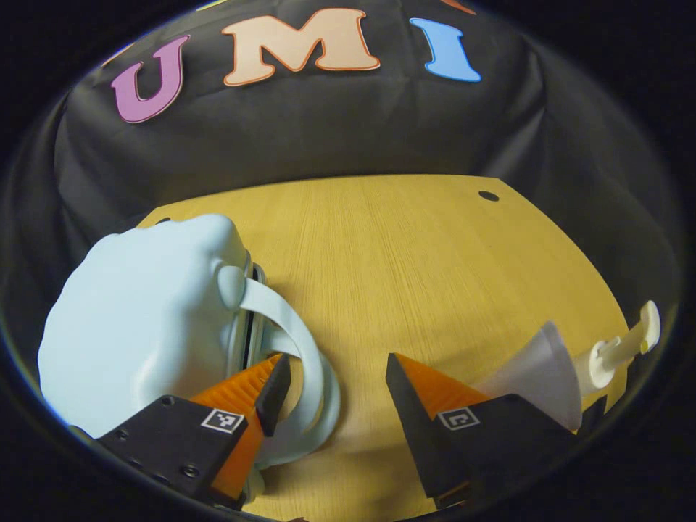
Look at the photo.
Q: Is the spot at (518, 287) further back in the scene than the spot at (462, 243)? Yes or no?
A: No
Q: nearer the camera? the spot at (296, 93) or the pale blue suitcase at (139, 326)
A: The pale blue suitcase at (139, 326)
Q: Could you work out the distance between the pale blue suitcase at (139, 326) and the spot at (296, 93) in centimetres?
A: Roughly 54.8 centimetres
